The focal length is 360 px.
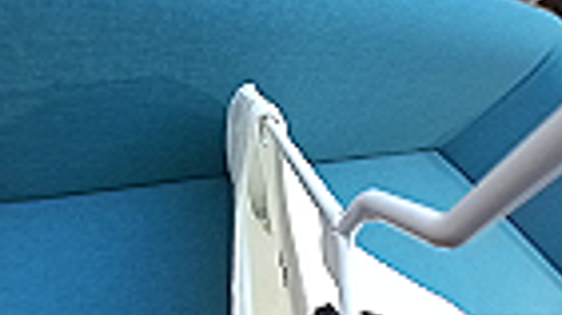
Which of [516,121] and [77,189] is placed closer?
[77,189]

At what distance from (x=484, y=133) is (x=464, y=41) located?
0.341 metres

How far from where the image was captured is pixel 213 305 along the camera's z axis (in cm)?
42.2

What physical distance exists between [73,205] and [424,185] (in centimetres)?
66.2

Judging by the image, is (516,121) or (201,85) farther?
(516,121)

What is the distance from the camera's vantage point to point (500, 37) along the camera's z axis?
607 millimetres

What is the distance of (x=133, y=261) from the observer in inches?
15.98

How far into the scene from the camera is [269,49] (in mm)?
384

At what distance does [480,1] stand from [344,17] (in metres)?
0.274

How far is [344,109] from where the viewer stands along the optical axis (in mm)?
542

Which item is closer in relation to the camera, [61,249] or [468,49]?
[61,249]

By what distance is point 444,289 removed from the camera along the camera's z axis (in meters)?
0.666

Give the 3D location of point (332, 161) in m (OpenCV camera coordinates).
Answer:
(0.097, 0.008, 0.673)

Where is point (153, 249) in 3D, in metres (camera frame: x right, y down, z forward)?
(-0.154, 0.111, 0.424)

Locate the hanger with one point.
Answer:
[400, 209]

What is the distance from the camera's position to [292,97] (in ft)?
1.529

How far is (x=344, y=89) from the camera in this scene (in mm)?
504

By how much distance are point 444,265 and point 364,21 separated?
51.4cm
